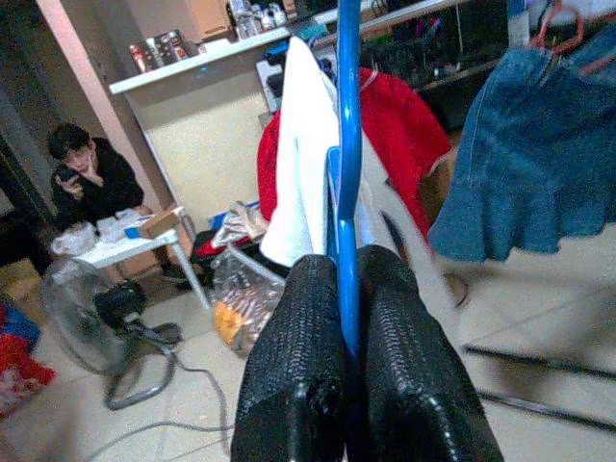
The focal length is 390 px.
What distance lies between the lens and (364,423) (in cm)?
6.4

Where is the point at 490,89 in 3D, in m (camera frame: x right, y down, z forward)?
(0.274, -0.204, 0.579)

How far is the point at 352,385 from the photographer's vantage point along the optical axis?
0.066m

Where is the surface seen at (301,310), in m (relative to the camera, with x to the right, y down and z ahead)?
(-0.001, 0.015, 0.068)

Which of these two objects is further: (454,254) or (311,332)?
(454,254)

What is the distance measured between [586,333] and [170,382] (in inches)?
47.30

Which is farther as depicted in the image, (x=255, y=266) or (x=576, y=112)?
(x=255, y=266)

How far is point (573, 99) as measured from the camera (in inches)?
22.38

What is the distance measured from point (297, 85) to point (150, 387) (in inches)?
51.83

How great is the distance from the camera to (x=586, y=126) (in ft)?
1.985

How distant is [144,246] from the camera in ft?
4.717

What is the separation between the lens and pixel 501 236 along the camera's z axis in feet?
2.168

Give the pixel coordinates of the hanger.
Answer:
(346, 144)

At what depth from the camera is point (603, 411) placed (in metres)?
0.800

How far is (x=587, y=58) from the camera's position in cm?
62.2

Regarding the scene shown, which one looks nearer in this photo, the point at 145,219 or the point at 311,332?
the point at 311,332

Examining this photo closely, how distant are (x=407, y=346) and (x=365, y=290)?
0.062 feet

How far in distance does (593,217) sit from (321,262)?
0.770m
